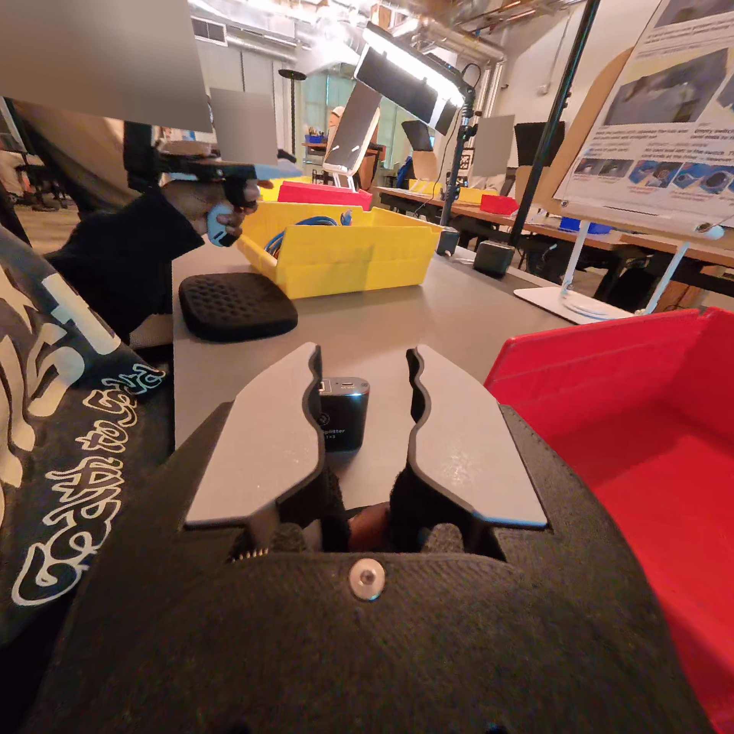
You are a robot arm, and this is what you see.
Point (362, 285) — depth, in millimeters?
Point (362, 285) sits about 500 millimeters away.
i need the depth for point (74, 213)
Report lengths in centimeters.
I'd say 374.8 centimeters.
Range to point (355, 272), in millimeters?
I'd say 476 millimeters.
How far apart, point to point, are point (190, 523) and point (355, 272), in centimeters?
Around 45.1 centimeters, point to point.
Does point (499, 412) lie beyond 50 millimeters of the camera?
yep
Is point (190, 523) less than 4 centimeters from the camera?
nope
